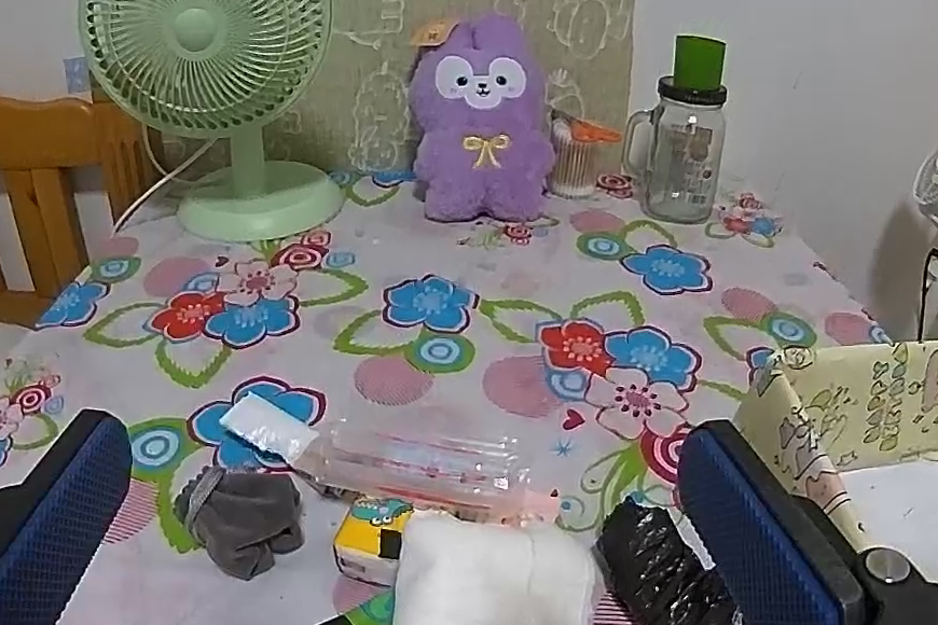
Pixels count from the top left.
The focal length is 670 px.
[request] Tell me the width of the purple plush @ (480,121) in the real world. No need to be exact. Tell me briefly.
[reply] 14 centimetres or so.
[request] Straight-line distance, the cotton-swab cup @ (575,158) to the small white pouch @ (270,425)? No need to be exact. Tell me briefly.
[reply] About 46 centimetres.
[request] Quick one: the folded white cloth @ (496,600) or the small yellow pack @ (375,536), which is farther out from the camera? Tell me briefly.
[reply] The small yellow pack, I'd say.
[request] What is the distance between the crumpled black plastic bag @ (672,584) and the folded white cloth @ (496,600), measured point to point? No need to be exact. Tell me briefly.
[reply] Estimated: 9 centimetres.
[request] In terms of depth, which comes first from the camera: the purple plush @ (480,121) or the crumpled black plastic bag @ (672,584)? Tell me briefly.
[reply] the crumpled black plastic bag
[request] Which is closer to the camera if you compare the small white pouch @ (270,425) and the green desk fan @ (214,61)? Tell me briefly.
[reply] The small white pouch.
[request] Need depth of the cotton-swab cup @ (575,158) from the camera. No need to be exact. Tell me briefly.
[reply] About 70 centimetres from the camera.
